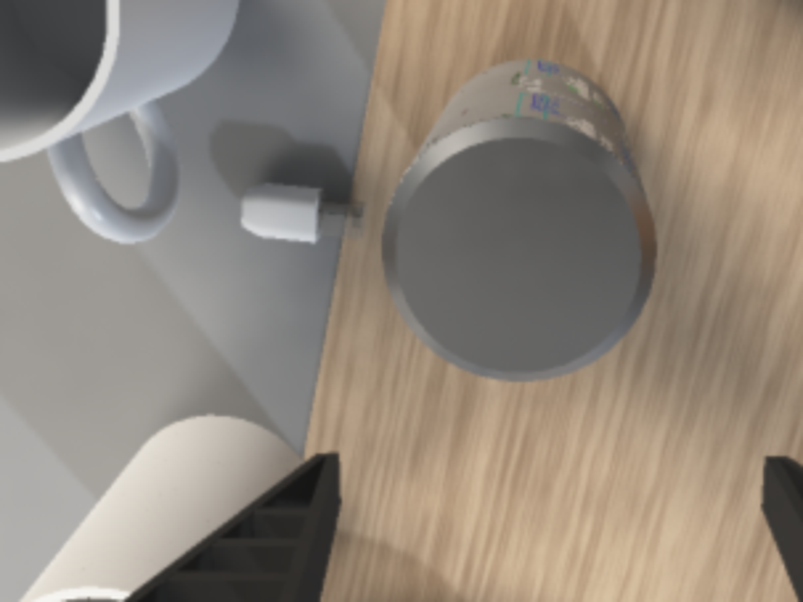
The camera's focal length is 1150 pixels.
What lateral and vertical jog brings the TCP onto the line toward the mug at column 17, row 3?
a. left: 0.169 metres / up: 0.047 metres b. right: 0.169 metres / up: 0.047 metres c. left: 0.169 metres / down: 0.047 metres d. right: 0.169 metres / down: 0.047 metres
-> a
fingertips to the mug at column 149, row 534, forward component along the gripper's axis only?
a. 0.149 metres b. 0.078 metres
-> a
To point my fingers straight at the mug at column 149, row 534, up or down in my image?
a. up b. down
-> b
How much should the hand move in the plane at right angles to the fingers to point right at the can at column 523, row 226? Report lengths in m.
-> Left: 0.001 metres / up: 0.008 metres
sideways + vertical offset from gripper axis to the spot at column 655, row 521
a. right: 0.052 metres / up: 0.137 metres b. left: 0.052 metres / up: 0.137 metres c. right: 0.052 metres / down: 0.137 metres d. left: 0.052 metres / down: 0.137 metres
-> c
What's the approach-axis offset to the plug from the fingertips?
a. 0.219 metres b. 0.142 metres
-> a
